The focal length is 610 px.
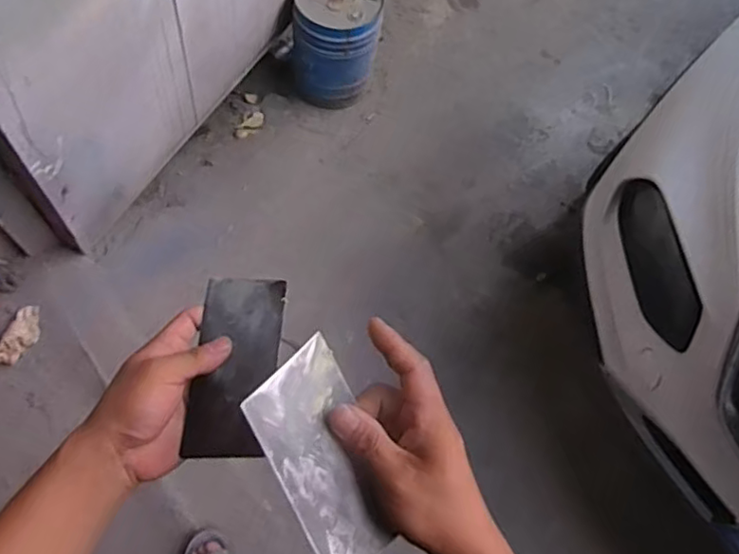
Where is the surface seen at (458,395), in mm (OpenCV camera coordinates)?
(234, 308, 1732)

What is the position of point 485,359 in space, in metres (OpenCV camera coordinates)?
(0.303, 0.209, 1.706)

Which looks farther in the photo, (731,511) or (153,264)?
(153,264)

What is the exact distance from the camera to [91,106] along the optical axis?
1.149 meters

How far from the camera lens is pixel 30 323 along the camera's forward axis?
1.404m

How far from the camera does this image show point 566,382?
157.7 cm

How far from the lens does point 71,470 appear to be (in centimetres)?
40.4

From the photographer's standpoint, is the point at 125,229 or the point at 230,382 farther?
the point at 125,229

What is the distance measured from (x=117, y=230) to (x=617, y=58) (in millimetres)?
1827

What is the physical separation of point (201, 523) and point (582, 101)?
5.737 ft

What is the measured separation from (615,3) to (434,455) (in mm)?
2457

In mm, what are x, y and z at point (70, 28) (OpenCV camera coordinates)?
(-523, -433, 977)

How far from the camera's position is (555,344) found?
1599 millimetres

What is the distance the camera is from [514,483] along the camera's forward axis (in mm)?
1638

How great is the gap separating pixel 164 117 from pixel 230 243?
376 millimetres

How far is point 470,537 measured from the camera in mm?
402

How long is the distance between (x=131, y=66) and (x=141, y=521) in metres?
0.963

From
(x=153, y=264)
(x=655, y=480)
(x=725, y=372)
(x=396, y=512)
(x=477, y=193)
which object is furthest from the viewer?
(x=477, y=193)

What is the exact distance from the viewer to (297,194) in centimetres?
178.4

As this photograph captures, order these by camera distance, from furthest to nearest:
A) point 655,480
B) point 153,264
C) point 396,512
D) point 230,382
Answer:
point 153,264 → point 655,480 → point 230,382 → point 396,512

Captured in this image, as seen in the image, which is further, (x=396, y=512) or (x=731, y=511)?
(x=731, y=511)

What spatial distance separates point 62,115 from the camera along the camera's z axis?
3.542 ft

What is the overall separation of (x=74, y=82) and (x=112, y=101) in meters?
0.146
